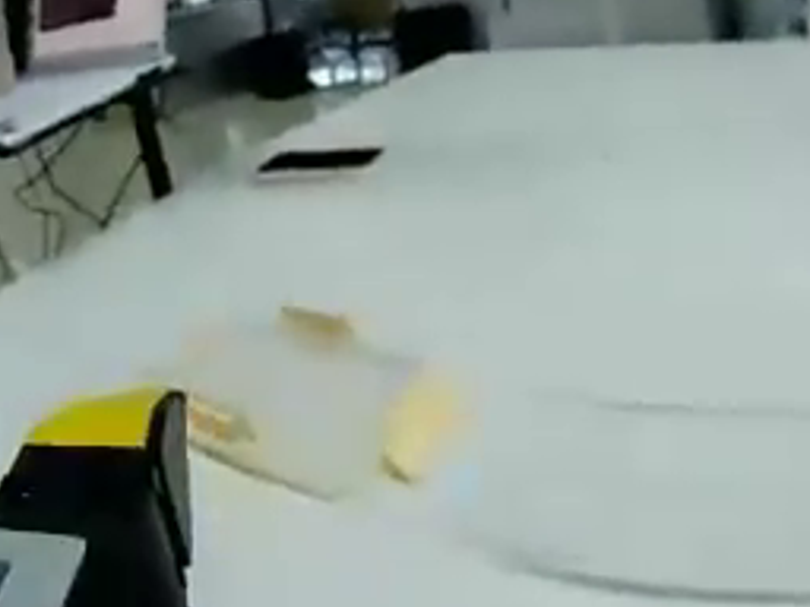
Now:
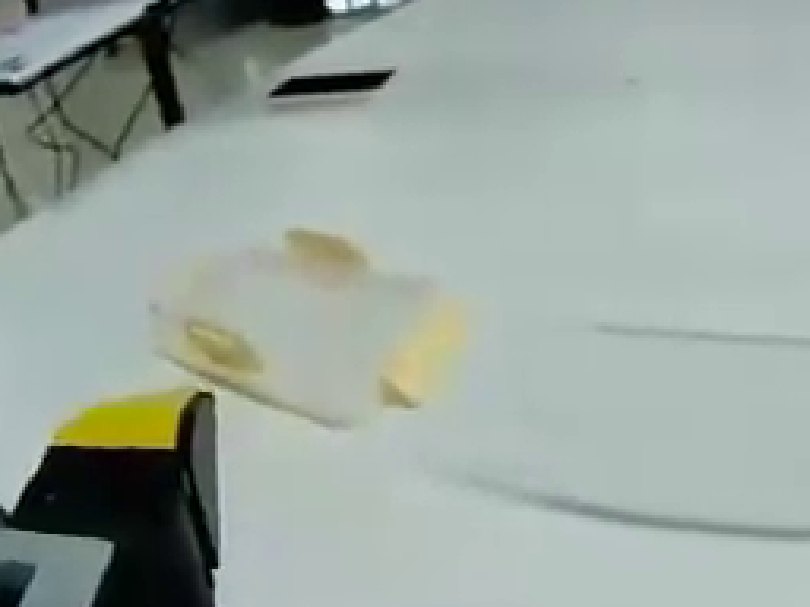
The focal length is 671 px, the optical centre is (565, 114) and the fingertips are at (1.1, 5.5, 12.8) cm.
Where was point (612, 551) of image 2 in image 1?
out of view
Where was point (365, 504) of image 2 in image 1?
[362, 575]
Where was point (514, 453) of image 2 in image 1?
[514, 526]
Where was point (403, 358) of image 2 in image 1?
[397, 432]
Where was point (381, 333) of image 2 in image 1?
[374, 405]
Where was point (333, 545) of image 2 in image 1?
out of view
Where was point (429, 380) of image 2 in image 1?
[425, 454]
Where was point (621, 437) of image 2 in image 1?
[621, 508]
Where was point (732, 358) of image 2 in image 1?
[730, 427]
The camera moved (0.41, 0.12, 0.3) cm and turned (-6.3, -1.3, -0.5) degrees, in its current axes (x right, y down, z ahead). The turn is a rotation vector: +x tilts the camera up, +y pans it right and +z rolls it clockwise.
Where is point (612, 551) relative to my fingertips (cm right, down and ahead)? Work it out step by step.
Match in image 1: out of view, so can't triangulate
Depth ~ 20.3 cm
Right of the camera ~ 1.7 cm
Down from the camera ~ 15.7 cm
Offset = (right, down, depth) - fingertips = (1.7, 15.7, 20.3) - (1.1, 5.5, 12.8) = (0.6, 10.2, 7.5) cm
Between the fingers? no
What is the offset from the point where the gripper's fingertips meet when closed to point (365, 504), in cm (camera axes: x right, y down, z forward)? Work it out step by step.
Match in image 1: (362, 575)
Lens distortion: too large to triangulate
Depth ~ 22.9 cm
Right of the camera ~ -8.1 cm
Down from the camera ~ 15.8 cm
Offset = (right, down, depth) - fingertips = (-8.1, 15.8, 22.9) - (1.1, 5.5, 12.8) = (-9.2, 10.3, 10.1) cm
Between the fingers? no
